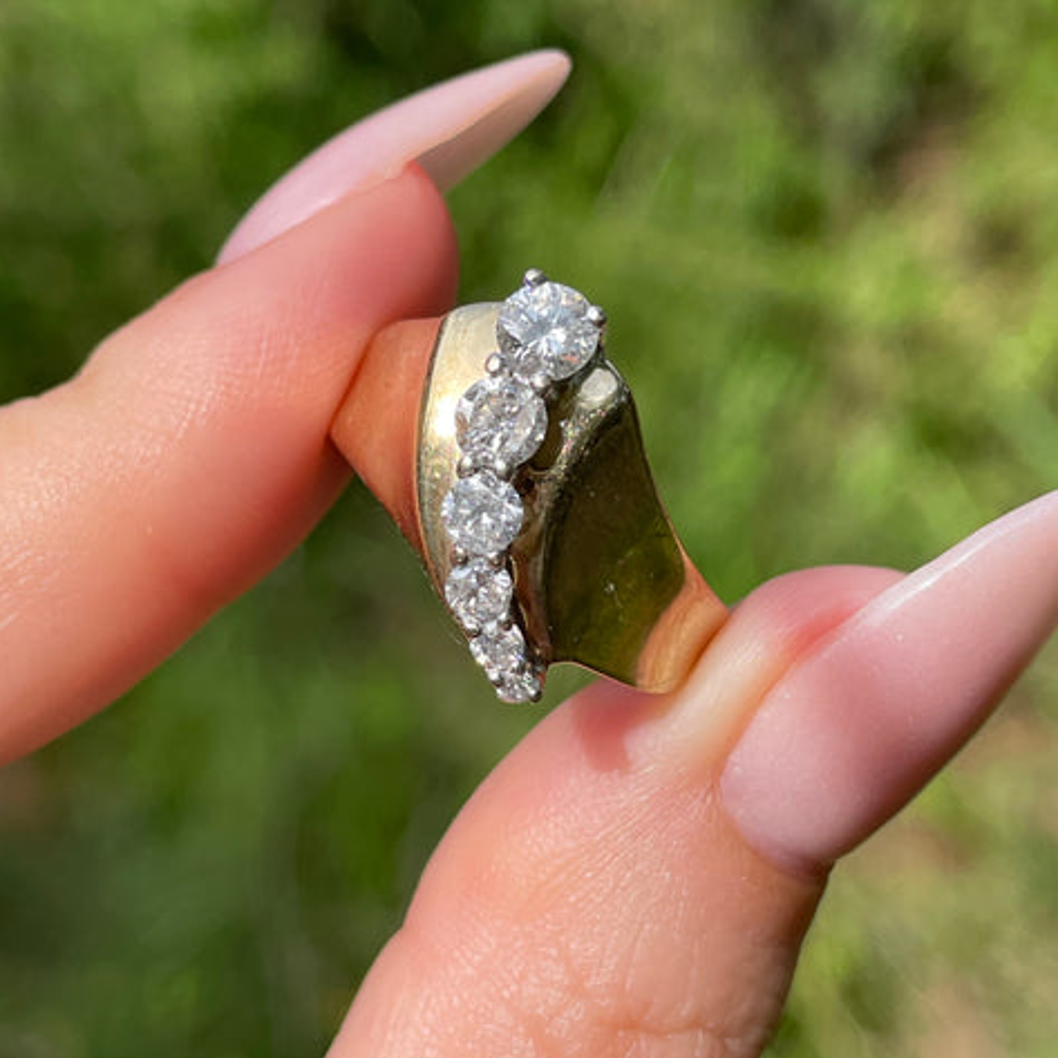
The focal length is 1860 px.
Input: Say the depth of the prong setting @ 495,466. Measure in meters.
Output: Its depth is about 0.082 meters.
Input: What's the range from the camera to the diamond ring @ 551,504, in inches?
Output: Roughly 3.3 inches.
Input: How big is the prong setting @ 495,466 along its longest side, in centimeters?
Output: I'd say 1.9 centimeters.
